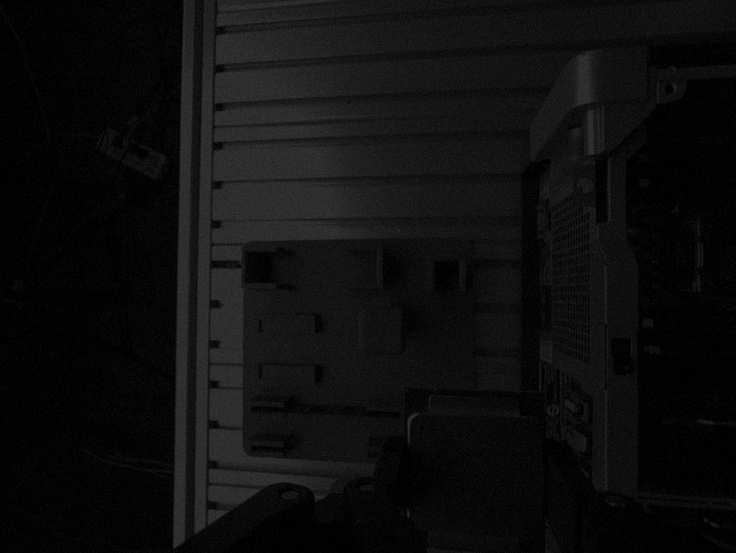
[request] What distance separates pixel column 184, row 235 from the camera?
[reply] 0.46 m
